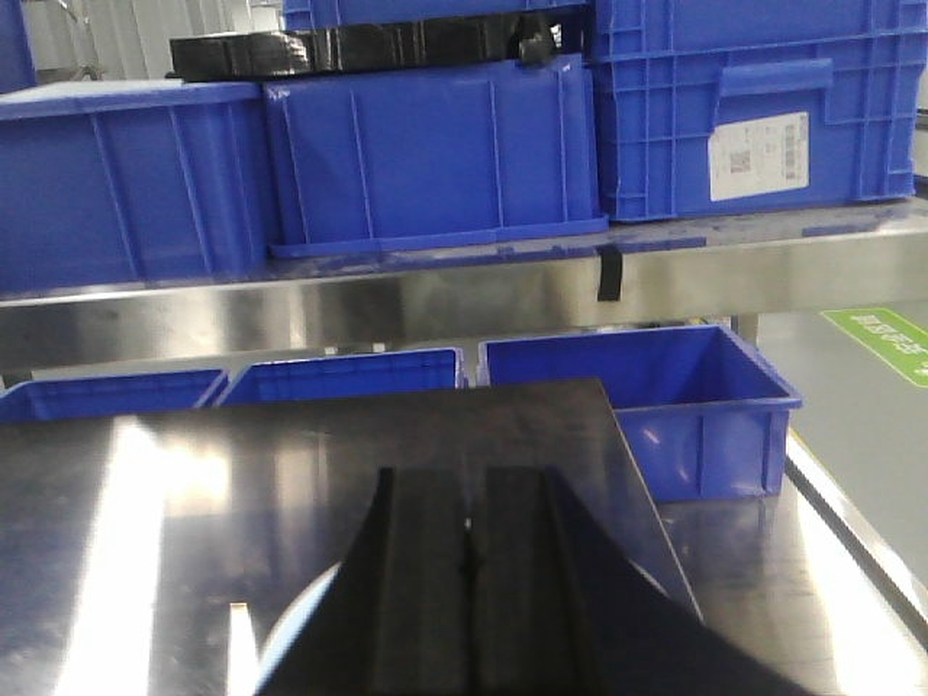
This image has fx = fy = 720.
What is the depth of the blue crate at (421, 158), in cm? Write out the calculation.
Actual span: about 31.0 cm
Opposite edges: (277, 171), (594, 143)
Apparent span = sqrt((594 - 277)^2 + (171 - 143)^2) = 318 px
Distance from the camera = focal length * actual span / apparent span = 720 * 31.0 / 318 = 70.2 cm
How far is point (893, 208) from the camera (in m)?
0.710
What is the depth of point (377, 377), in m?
1.449
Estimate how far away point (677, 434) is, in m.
1.138
